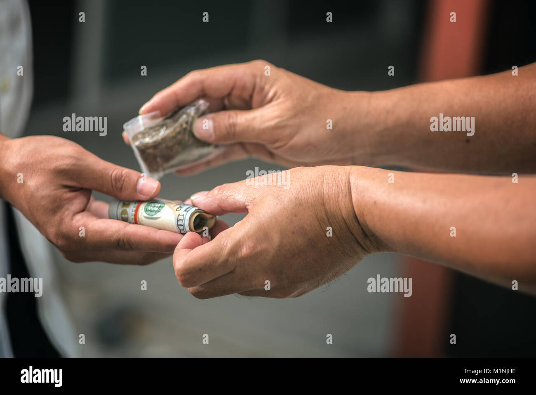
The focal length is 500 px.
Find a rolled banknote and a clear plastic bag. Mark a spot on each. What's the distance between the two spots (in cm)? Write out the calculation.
Rolled banknote: at (162, 214), depth ≈ 28.8 cm
Clear plastic bag: at (169, 140), depth ≈ 33.5 cm
Difference across the image ≈ 4.9 cm
Depth difference = 33.5 − 28.8 = 4.7 cm
Total distance = √(difference across the image² + depth difference²) = √(4.9² + 4.7²) = 6.8 cm
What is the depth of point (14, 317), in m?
0.391
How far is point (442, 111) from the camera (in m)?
0.332
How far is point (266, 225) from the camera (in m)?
0.254
